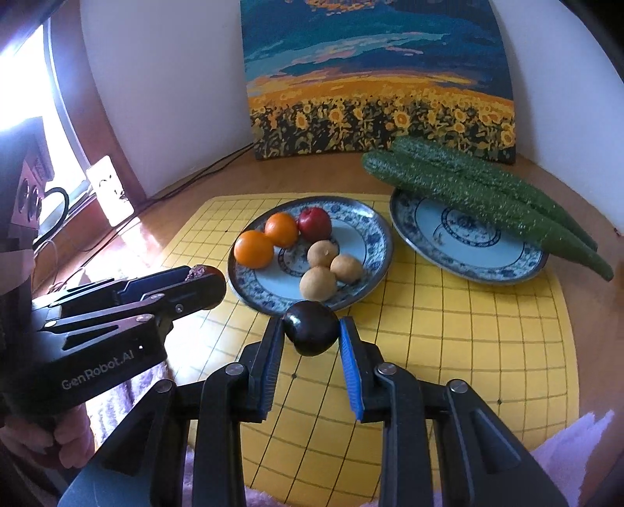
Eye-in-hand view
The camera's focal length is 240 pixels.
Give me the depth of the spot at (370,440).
approx. 0.109 metres

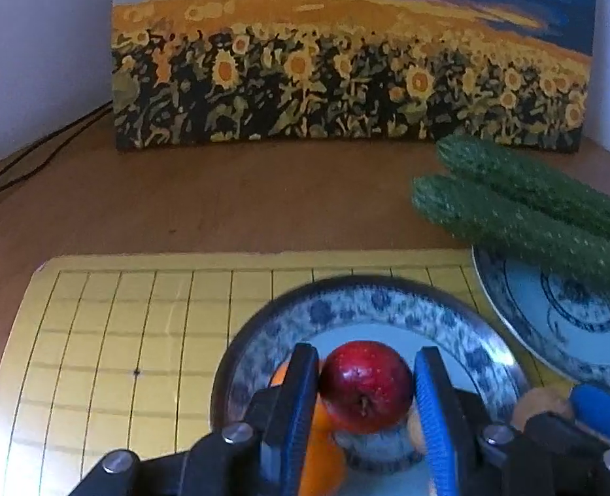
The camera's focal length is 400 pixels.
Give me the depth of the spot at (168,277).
approx. 0.227 metres

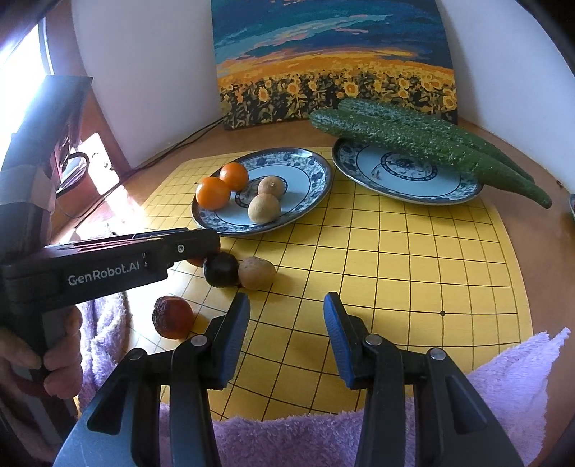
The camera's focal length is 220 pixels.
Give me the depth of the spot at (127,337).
approx. 0.140 metres

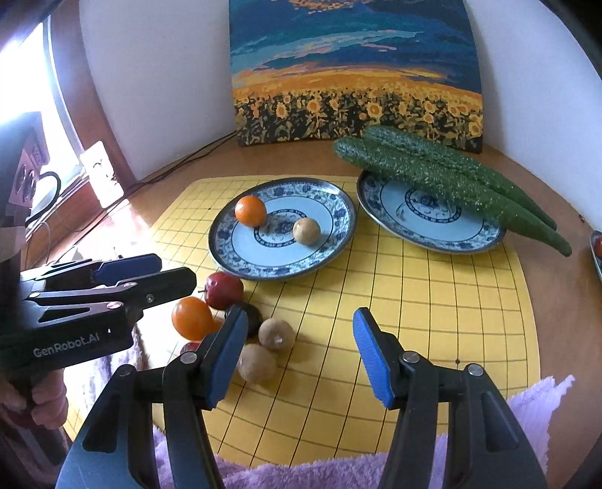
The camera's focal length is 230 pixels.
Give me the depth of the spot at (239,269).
approx. 0.194 metres

